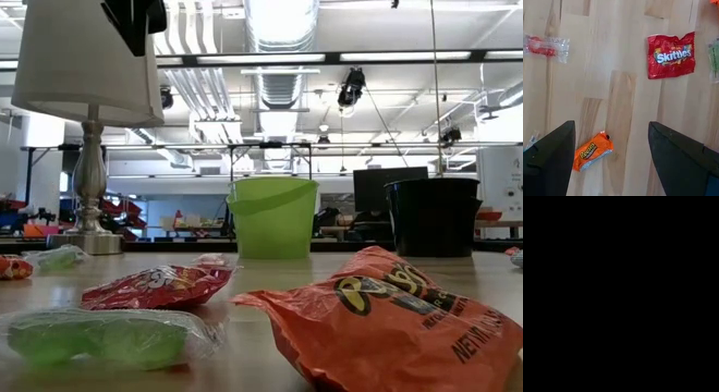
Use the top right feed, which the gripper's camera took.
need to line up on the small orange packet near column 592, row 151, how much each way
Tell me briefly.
Slide 1 in left and 5 in down.
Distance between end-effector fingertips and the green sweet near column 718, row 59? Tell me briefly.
12 in in a straight line.
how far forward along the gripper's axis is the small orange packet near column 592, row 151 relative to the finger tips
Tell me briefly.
It's 7 in.
